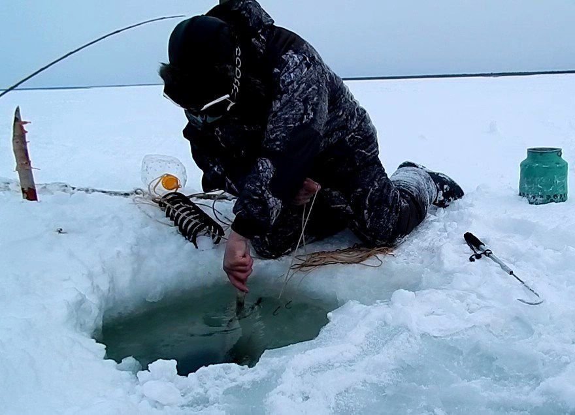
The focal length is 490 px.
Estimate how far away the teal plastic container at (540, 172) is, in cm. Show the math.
Endpoints: (542, 147), (542, 204)
True size ~ 26.2 cm
Size in pixels = 204 - 147 = 57 px
Depth = focal length * true size / size in pixels = 490 * 26.2 / 57 = 225.2 cm
